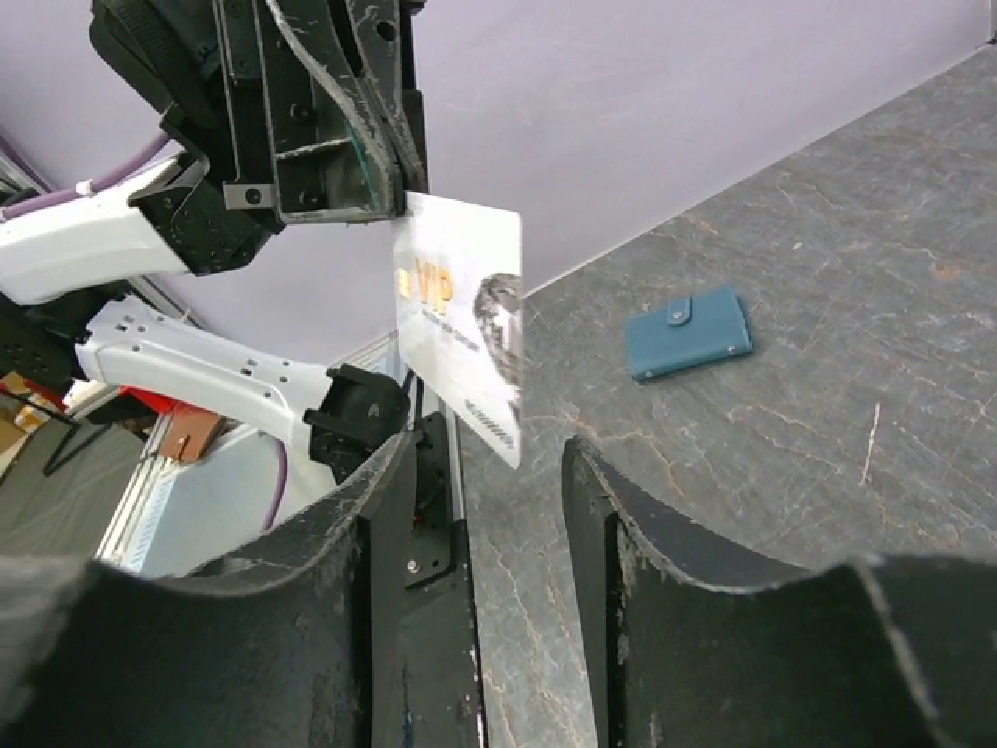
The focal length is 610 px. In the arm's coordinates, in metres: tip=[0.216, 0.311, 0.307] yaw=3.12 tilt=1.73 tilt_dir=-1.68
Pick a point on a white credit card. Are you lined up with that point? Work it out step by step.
White credit card: at (458, 250)
Where the gripper would land, going straight down: (487, 448)
Offset right in the image ≈ 0.012 m, after correcting for the viewing angle (in raw pixels, the point is left of the landing spot)
Offset up in the image ≈ 0.026 m
Image right, in the arm's axes = (cos(yaw), sin(yaw)) = (cos(3.12), sin(3.12)) = (-1.000, 0.022)
Image up, in the arm's axes = (-sin(yaw), cos(yaw)) = (-0.022, -1.000)
Move = offset right · image right + offset up · image up = 0.012 · (-1.000, 0.022) + 0.026 · (-0.022, -1.000) = (-0.013, -0.026) m
Goal = tip + move = (0.216, 0.311) + (-0.013, -0.026) = (0.203, 0.285) m
Length of the move = √((-0.013)² + (-0.026)²) = 0.029 m
Lined up (within 0.02 m)? 0.029 ≥ 0.02, so no
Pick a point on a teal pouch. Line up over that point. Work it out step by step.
Teal pouch: at (701, 328)
Where the gripper would land, going straight down: (487, 448)
Offset right in the image ≈ 0.075 m
Offset up in the image ≈ 0.330 m
Image right, in the arm's axes = (cos(yaw), sin(yaw)) = (cos(3.12), sin(3.12)) = (-1.000, 0.022)
Image up, in the arm's axes = (-sin(yaw), cos(yaw)) = (-0.022, -1.000)
Move = offset right · image right + offset up · image up = 0.075 · (-1.000, 0.022) + 0.330 · (-0.022, -1.000) = (-0.082, -0.328) m
Goal = tip + move = (0.216, 0.311) + (-0.082, -0.328) = (0.134, -0.017) m
Length of the move = √((-0.082)² + (-0.328)²) = 0.338 m
Already lined up (within 0.02 m)? 0.338 ≥ 0.02, so no
